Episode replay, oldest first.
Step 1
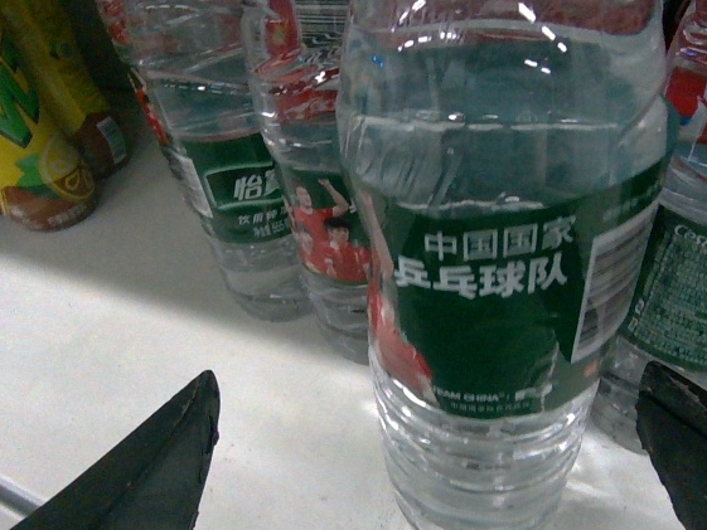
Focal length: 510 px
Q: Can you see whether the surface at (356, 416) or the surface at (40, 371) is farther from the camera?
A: the surface at (40, 371)
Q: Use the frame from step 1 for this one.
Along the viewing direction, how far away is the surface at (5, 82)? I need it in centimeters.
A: 31.3 cm
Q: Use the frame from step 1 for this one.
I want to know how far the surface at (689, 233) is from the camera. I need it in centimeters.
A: 13.4 cm
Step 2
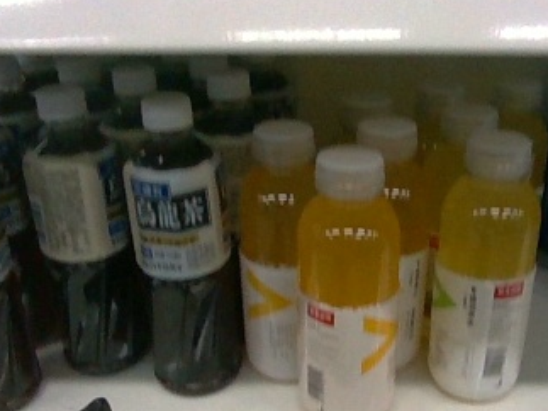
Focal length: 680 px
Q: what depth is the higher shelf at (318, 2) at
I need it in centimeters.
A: 26.0 cm
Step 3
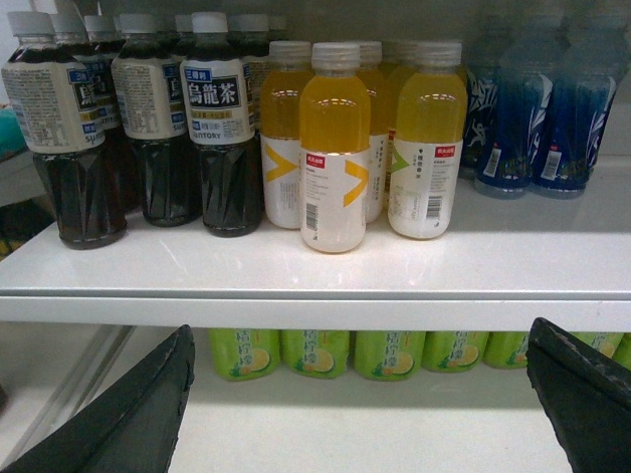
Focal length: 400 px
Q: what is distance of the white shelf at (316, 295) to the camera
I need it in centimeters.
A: 34.5 cm
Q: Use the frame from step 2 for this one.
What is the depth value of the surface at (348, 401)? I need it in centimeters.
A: 42.5 cm
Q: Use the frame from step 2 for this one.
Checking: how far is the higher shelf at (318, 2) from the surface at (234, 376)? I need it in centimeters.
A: 31.4 cm
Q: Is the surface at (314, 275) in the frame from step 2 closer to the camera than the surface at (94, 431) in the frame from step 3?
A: no
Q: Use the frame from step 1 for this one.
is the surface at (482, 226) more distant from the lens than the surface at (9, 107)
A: no
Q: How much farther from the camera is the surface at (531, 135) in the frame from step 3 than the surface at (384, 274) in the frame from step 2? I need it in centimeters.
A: 8.5 cm
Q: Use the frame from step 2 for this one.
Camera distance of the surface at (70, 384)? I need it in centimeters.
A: 50.1 cm
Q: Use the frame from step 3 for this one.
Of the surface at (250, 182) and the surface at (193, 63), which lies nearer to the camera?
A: the surface at (193, 63)
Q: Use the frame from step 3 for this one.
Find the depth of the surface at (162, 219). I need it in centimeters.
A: 44.0 cm
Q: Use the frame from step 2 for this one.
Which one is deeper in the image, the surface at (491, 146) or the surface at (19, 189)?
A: the surface at (19, 189)
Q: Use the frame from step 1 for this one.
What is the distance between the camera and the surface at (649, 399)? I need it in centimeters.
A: 9.3 cm
